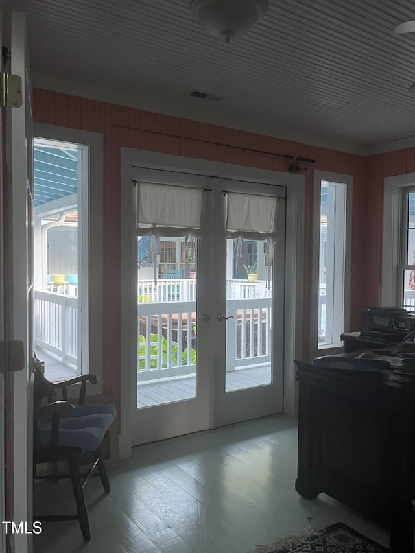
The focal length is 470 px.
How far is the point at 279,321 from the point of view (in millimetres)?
4527

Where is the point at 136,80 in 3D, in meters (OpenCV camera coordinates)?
(-0.49, -1.35, 3.22)

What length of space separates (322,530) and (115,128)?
2.95 meters

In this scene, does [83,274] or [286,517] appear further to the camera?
[83,274]

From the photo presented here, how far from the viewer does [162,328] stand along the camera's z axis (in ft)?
12.8

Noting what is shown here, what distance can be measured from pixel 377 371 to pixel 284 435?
67.0 inches

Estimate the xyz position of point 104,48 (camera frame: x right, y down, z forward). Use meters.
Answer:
(-0.60, -1.32, 2.70)

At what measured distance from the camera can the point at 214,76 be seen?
10.2ft

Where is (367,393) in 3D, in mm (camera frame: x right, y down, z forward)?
(870, 636, 2523)

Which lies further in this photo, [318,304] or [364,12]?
[318,304]

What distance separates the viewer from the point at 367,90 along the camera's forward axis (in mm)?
3359

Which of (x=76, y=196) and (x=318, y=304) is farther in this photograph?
(x=318, y=304)

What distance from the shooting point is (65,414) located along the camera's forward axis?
99.4 inches

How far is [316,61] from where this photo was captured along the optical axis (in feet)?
9.41

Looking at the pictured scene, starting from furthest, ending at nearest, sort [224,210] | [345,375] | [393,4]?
[224,210], [345,375], [393,4]

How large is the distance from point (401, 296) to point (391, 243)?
1.82 feet

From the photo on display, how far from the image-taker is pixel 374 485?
2.52 m

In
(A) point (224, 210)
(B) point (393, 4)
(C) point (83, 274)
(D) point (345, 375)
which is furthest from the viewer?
(A) point (224, 210)

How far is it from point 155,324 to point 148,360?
0.30 metres

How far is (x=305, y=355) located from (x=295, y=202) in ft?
4.88

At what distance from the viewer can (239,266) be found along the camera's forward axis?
4.23 metres

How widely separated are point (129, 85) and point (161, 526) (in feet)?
9.38

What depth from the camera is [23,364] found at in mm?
1484
